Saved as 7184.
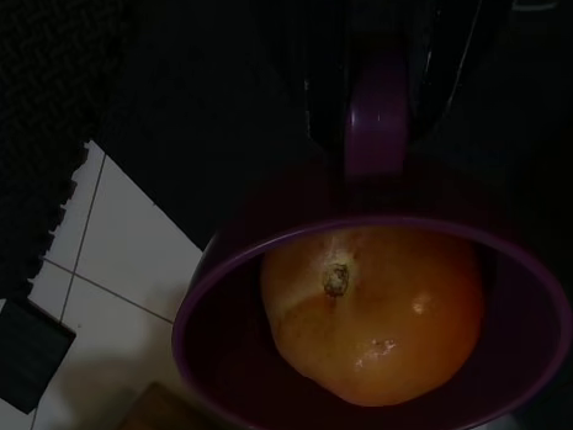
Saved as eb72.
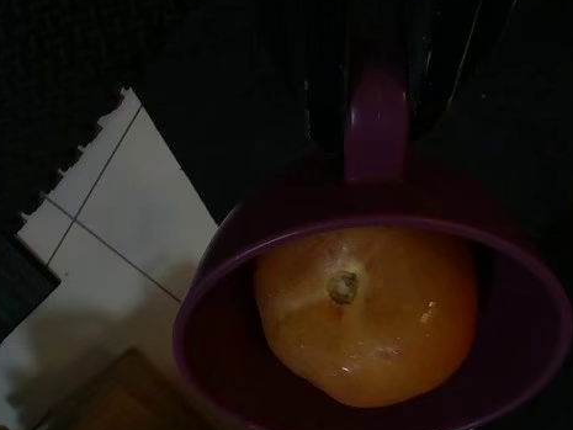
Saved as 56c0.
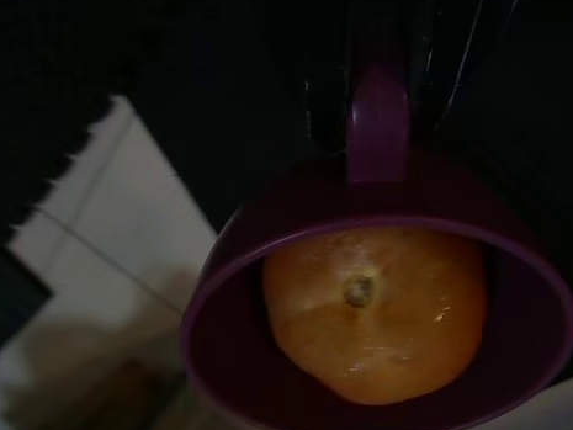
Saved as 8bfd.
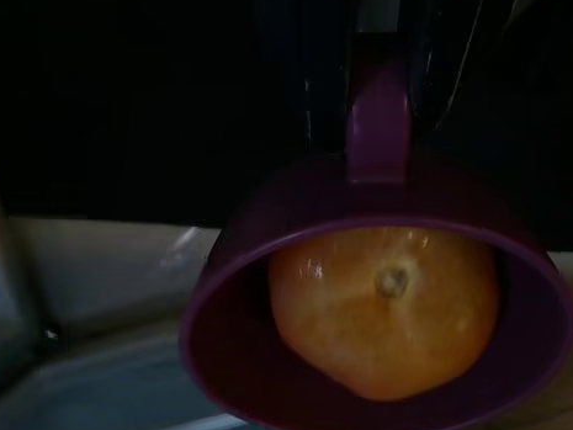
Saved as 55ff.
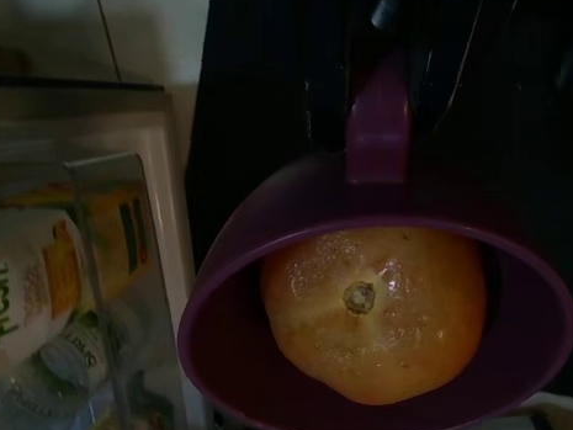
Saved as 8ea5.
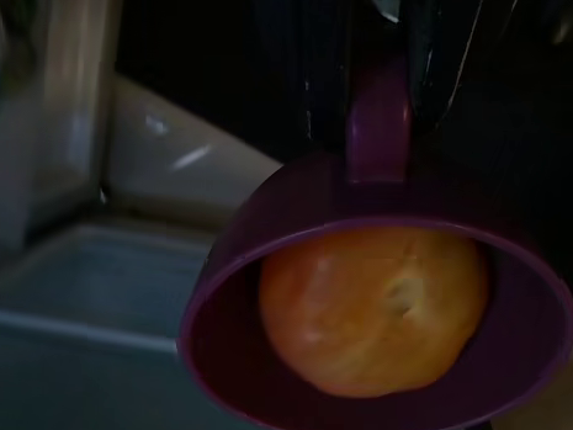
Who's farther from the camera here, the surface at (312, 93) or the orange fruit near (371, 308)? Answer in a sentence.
Of the two, the surface at (312, 93) and the orange fruit near (371, 308), the farther is the orange fruit near (371, 308).
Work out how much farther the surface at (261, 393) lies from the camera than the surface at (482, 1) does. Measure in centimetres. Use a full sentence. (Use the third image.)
The depth of the surface at (261, 393) minus the depth of the surface at (482, 1) comes out to 6.9 centimetres.
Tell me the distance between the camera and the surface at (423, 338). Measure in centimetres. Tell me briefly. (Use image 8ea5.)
The surface at (423, 338) sits 11.7 centimetres from the camera.
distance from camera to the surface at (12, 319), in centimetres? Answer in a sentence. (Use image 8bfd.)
The camera is separated from the surface at (12, 319) by 66.2 centimetres.
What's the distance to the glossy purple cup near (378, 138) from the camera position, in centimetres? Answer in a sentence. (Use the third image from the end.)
The depth of the glossy purple cup near (378, 138) is 8.6 centimetres.
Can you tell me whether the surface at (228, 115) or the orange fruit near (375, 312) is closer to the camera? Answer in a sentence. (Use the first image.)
In the depth comparison of the surface at (228, 115) and the orange fruit near (375, 312), the closer one is the orange fruit near (375, 312).
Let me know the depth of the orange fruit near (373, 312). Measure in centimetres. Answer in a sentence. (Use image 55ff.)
In camera coordinates, the orange fruit near (373, 312) has a depth of 11.9 centimetres.
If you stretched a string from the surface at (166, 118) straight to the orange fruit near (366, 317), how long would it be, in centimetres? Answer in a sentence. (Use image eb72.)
Measured in 3D, the distance from the surface at (166, 118) to the orange fruit near (366, 317) is 62.2 centimetres.
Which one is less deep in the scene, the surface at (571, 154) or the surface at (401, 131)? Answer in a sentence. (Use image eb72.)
Between the surface at (571, 154) and the surface at (401, 131), the one more in the foreground is the surface at (401, 131).
